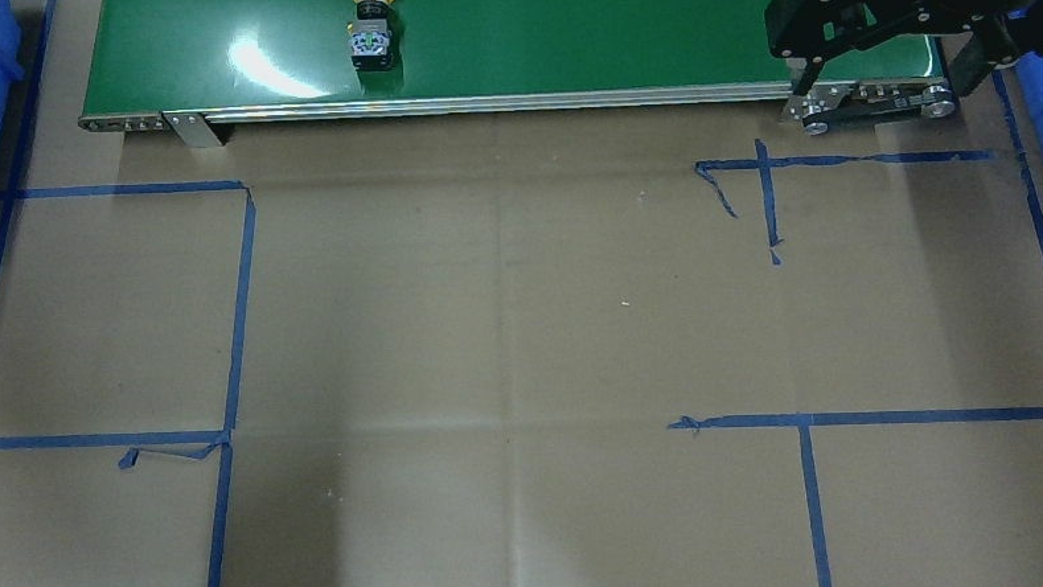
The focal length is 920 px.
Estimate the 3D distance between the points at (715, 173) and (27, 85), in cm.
70.0
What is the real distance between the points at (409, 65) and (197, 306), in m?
0.295
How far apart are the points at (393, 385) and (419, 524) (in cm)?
11.7
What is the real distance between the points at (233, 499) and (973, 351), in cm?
64.4
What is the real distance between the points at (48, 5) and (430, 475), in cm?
64.9
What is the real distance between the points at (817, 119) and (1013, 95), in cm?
20.1
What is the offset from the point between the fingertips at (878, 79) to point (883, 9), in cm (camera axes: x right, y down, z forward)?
-3.1, -2.5, -8.0
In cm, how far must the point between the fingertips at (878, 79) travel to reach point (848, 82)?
32.0
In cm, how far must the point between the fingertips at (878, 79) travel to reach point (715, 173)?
33.8
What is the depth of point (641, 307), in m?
0.827
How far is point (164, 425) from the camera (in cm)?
80.2
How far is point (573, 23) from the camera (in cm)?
87.1
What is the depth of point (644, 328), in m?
0.818
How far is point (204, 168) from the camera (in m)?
0.905
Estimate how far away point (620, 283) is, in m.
0.835
